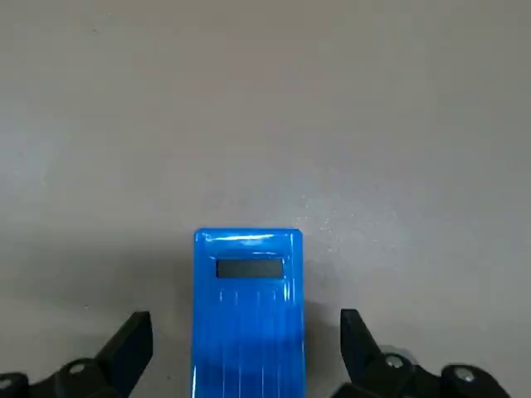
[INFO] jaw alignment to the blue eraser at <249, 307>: right: 0 centimetres, up: 1 centimetre
